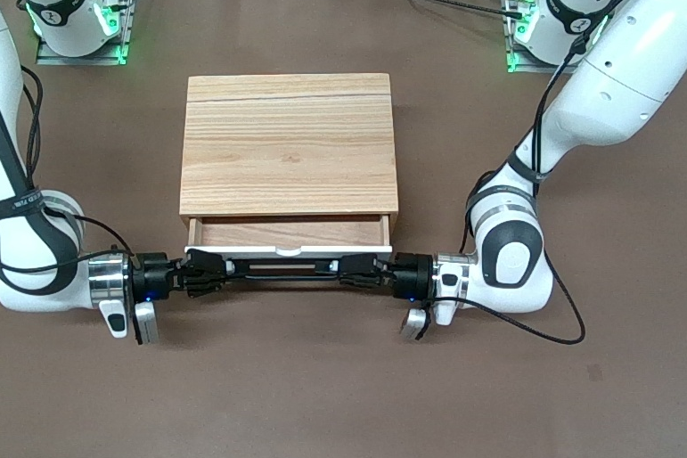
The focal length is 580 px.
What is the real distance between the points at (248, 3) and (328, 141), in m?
0.543
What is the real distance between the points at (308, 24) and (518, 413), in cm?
91.5
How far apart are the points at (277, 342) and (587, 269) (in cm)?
60.7
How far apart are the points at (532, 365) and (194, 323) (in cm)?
62.1
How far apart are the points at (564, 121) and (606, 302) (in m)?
0.481
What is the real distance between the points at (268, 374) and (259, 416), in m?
0.075
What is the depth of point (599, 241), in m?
1.132
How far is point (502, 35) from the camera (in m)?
1.287
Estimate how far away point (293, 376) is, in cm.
104.9
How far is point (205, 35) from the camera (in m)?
1.291
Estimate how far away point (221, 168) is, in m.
0.942
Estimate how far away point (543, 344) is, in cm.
106.5
